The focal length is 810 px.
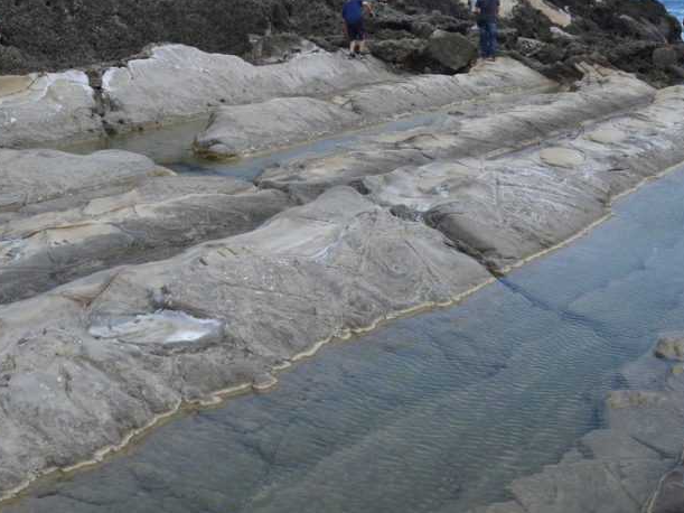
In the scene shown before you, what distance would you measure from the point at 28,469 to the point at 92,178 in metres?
6.21

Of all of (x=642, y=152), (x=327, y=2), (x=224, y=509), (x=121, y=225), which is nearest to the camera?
(x=224, y=509)

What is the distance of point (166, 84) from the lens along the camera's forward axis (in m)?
14.7

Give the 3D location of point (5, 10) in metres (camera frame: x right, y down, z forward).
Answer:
(-6.31, -4.61, 15.85)

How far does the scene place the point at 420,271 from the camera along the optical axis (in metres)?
7.36

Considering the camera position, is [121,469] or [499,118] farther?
[499,118]

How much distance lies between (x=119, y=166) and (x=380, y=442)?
6900 mm

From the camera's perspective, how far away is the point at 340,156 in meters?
10.7

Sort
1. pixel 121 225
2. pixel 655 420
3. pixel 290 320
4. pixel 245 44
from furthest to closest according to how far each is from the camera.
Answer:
pixel 245 44 > pixel 121 225 > pixel 290 320 > pixel 655 420

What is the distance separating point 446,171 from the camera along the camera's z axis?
965 cm

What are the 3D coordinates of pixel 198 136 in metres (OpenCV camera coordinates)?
(-2.19, -1.84, 12.68)

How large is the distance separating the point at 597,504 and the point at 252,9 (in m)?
17.1

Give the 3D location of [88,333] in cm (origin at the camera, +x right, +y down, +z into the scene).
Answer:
(-174, 53, 569)

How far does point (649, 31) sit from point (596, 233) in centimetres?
2230

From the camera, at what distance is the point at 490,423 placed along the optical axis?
5.32m

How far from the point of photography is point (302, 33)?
816 inches

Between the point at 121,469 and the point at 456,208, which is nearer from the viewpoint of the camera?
the point at 121,469

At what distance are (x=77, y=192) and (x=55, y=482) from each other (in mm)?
5903

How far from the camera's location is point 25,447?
4838 millimetres

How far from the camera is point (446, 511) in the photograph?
175 inches

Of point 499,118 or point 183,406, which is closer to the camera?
point 183,406

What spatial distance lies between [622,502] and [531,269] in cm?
379

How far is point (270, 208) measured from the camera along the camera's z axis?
29.6ft
